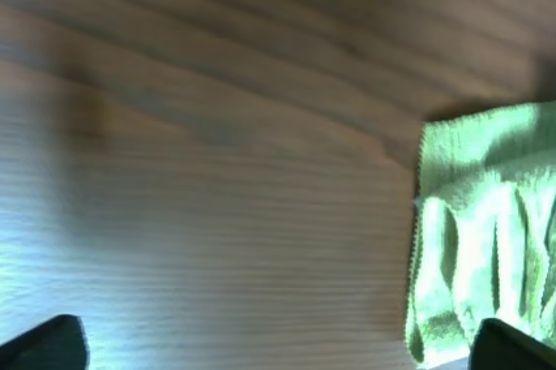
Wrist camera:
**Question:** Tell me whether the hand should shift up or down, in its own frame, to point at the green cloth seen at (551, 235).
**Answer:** down

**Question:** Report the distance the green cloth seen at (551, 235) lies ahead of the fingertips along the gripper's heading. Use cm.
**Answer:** 9.9 centimetres

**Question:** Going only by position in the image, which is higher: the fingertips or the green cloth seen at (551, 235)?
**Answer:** the green cloth seen at (551, 235)

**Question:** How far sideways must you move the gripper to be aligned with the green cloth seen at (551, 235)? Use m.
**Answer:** 0.132 metres to the right

